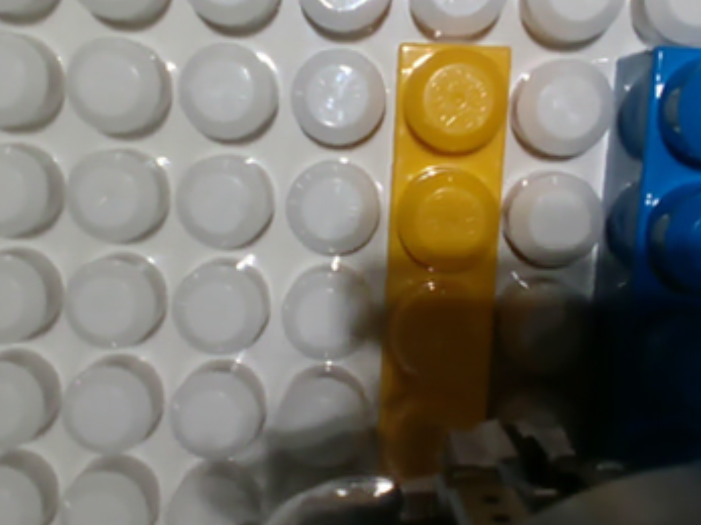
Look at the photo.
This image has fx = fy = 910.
Question: Which is closer to where the photo was taken from, pixel (21, 348) or pixel (479, 140)?
Answer: pixel (479, 140)

Question: What depth does the camera see pixel (253, 439) at in inches? No need to be exact.
Answer: 11 in

Question: How far do you reckon pixel (33, 330) is from pixel (342, 360) in inches? No need to be exact.
Answer: 4 in

Question: Let me check the distance from pixel (207, 223) to pixel (479, 140). Measure in inches. No need to be exact.
Answer: 3 in

Question: Give me the depth of pixel (33, 330). Measure in inches. No need to be exact.
Answer: 11 in

Question: Could you estimate how far pixel (342, 360) is from the camera in inches? No need to be exact.
Answer: 11 in

